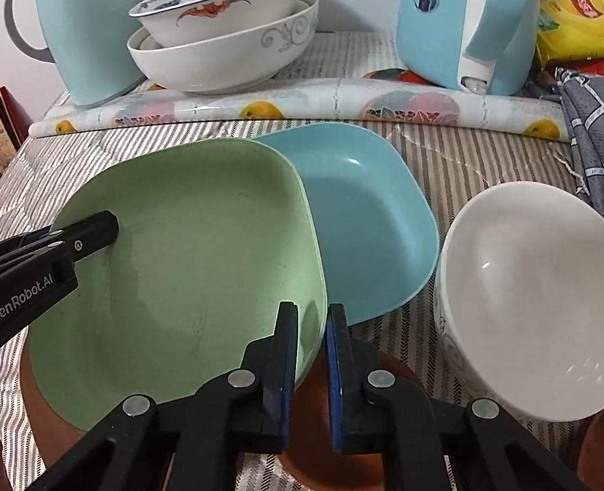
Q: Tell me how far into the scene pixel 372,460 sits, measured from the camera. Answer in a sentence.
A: I'd say 0.133 m.
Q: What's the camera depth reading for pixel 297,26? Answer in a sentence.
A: It's roughly 0.237 m from the lens.
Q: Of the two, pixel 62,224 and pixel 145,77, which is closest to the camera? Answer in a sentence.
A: Pixel 62,224 is closer to the camera.
